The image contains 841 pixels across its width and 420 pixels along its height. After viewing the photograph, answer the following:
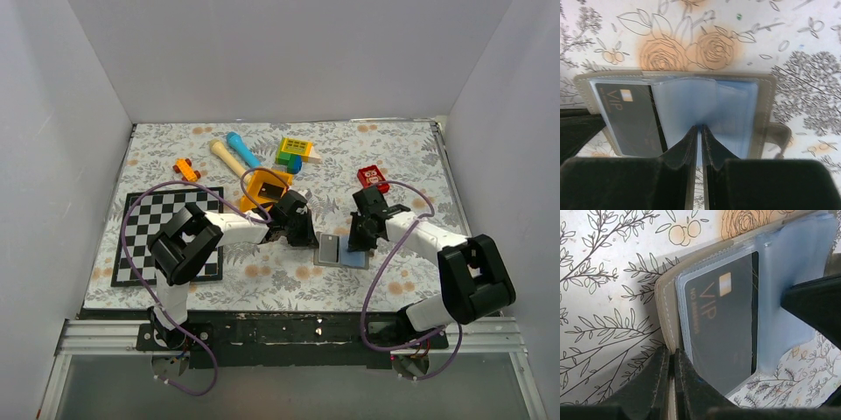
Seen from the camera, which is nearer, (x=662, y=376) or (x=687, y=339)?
(x=662, y=376)

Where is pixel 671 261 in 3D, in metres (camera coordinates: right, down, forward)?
(-0.014, -0.026, 0.140)

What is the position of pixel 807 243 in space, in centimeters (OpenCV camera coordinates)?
(6.7, -4.5, 19.0)

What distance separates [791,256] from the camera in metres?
0.184

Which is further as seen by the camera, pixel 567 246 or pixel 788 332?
pixel 788 332

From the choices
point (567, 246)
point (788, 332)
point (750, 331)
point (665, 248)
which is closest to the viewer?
point (567, 246)

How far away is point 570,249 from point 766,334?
0.132 meters

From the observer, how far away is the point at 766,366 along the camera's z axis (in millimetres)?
209

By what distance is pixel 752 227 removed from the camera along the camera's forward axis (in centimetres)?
17.0

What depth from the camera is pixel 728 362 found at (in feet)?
0.588

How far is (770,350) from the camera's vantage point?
0.666 feet

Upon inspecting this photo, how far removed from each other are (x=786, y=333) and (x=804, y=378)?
0.096 meters

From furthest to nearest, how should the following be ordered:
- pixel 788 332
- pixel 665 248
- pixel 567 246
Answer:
1. pixel 788 332
2. pixel 665 248
3. pixel 567 246

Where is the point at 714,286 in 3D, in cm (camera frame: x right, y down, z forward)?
(0.7, -1.4, 15.0)

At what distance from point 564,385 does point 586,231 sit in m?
0.066

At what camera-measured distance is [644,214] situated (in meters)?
0.123

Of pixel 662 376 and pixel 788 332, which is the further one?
pixel 788 332

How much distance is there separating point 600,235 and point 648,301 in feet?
0.127

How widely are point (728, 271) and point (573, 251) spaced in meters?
0.078

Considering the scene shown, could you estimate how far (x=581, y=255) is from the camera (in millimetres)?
111

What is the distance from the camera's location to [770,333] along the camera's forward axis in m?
0.196

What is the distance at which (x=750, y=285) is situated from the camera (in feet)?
0.564

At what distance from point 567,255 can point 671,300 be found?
48 mm
